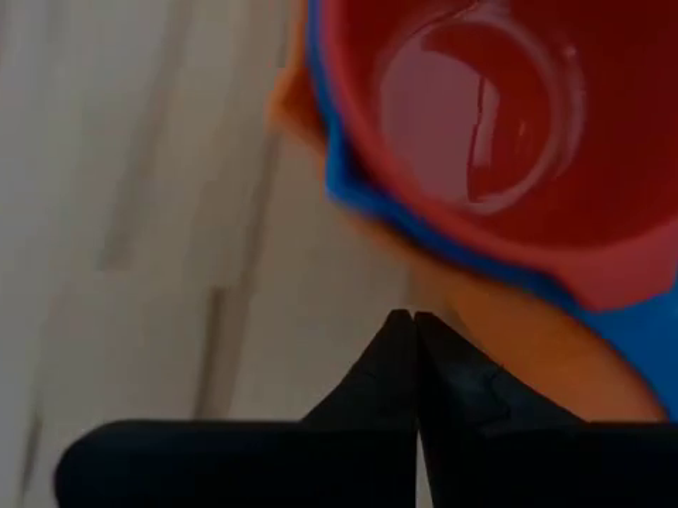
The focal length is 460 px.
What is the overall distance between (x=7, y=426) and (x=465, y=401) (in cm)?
12.0

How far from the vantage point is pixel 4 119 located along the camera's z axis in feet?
0.40

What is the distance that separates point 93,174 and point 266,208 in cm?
4.4

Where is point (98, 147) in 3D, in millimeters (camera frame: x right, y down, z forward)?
(-62, -28, 123)

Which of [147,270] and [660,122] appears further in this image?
[147,270]

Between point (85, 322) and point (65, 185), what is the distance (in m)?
0.04

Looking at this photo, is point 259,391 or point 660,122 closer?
point 660,122

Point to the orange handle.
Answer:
[531,360]

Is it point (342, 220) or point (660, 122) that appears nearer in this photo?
point (660, 122)

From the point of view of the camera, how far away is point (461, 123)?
0.12 m

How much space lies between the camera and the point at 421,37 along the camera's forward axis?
11.3cm

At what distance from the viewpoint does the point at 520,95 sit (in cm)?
11.5

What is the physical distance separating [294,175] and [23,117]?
0.225 feet

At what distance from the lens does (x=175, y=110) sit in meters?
0.12

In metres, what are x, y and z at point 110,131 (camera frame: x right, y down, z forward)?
(-0.059, -0.032, 0.124)

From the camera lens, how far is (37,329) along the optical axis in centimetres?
12.3

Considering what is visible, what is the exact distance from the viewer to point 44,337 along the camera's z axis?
0.12 metres

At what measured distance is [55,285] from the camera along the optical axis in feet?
0.41
